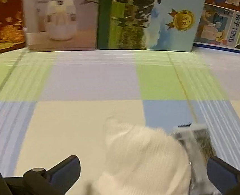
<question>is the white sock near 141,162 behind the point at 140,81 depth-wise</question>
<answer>no</answer>
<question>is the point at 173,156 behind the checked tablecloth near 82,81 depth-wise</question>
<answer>no</answer>
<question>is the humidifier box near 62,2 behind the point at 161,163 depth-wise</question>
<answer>yes</answer>
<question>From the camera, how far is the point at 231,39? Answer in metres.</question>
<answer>0.443</answer>
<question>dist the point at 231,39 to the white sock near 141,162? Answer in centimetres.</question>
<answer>42.3</answer>
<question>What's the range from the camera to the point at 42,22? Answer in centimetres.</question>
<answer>34.1</answer>
